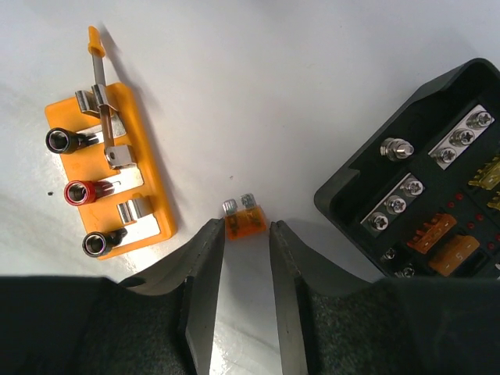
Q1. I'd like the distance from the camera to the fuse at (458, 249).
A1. 12.4 cm or so.

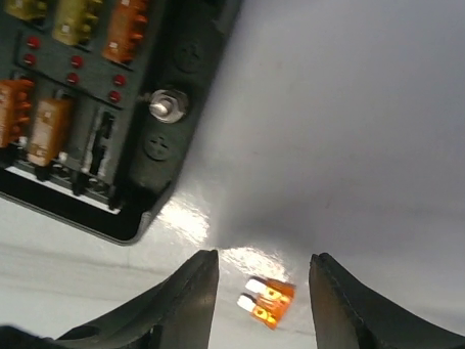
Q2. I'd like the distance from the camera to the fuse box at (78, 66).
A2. 11.1 cm or so.

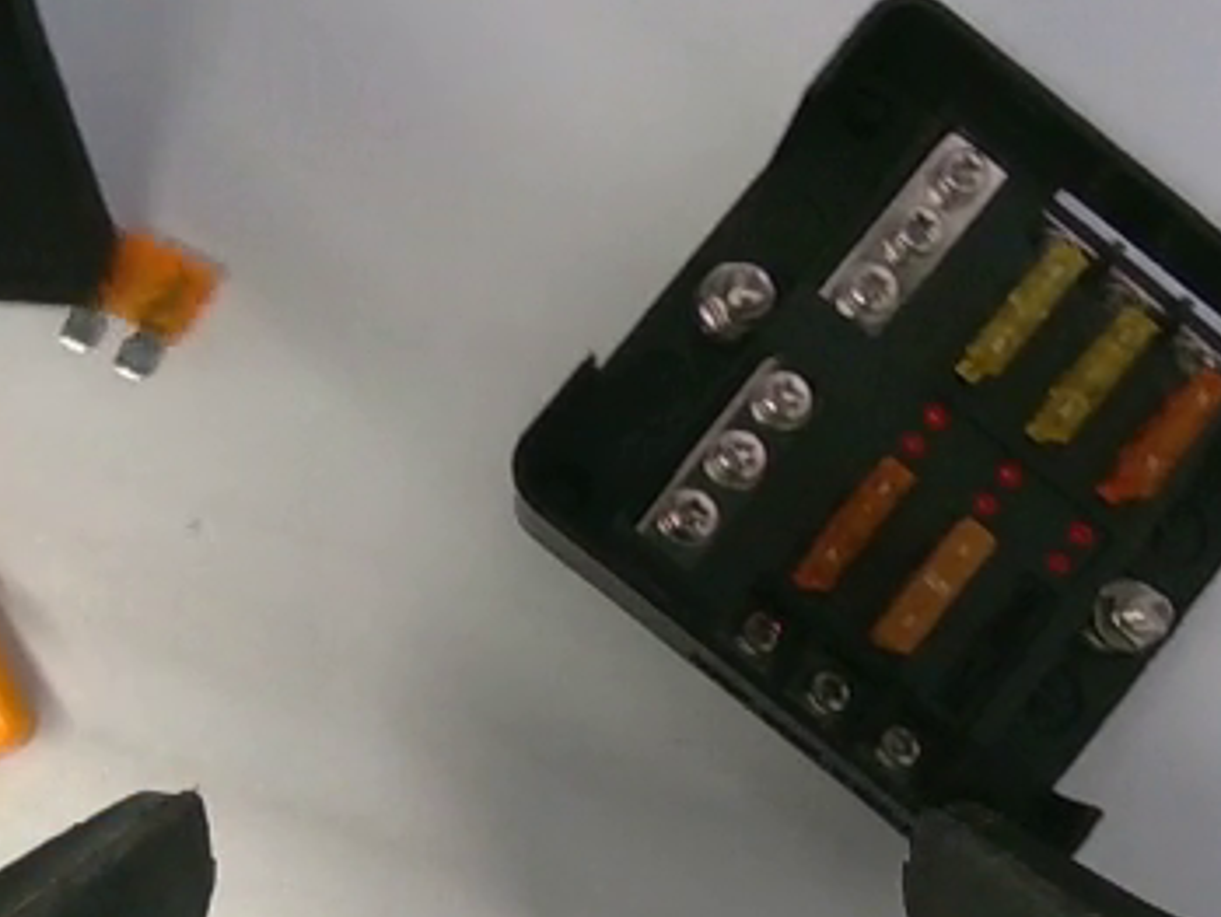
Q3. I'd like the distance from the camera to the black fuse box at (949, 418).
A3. 18.2 cm or so.

